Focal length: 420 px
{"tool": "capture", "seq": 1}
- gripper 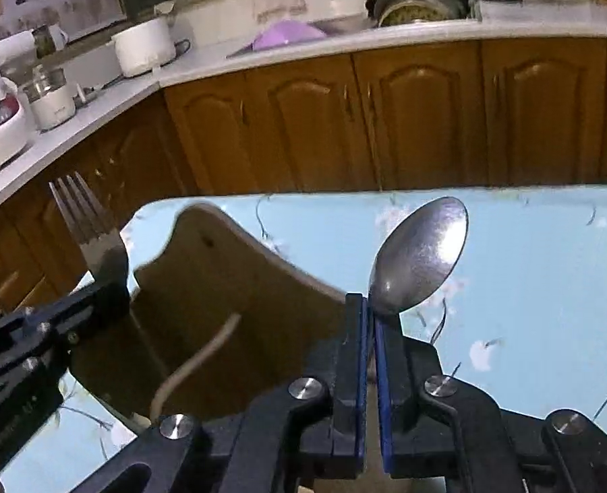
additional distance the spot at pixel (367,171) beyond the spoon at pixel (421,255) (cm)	115.3
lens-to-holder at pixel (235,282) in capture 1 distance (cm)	17.0
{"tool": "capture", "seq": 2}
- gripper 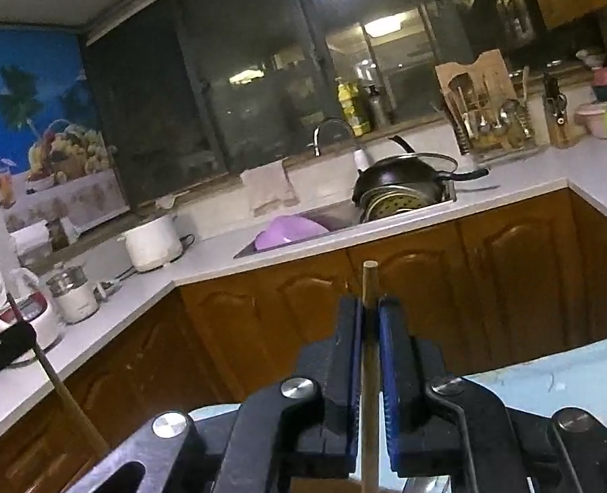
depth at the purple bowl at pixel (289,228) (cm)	157.9
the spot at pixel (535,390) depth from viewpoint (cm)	44.9
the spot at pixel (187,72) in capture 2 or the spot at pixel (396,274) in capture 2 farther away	spot at pixel (187,72) in capture 2
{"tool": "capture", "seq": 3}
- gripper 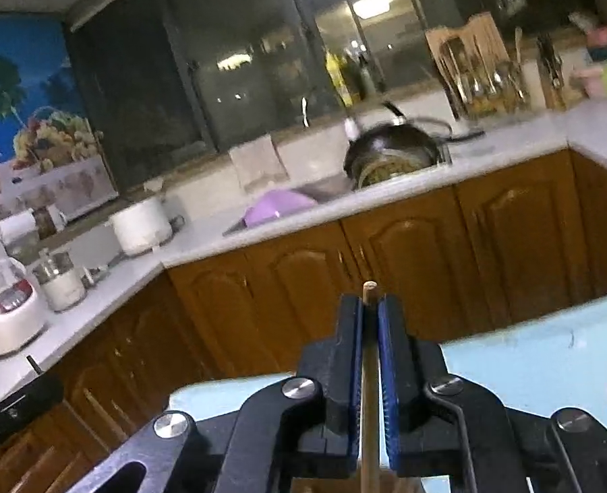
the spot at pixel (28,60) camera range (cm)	169.8
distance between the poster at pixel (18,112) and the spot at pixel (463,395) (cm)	224.8
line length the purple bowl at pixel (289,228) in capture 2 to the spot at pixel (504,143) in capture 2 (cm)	86.7
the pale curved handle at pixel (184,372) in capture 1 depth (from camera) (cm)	15.3
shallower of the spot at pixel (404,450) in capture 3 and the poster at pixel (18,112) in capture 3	spot at pixel (404,450) in capture 3
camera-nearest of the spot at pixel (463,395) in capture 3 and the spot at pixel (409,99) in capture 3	spot at pixel (463,395) in capture 3
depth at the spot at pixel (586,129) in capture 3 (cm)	92.6
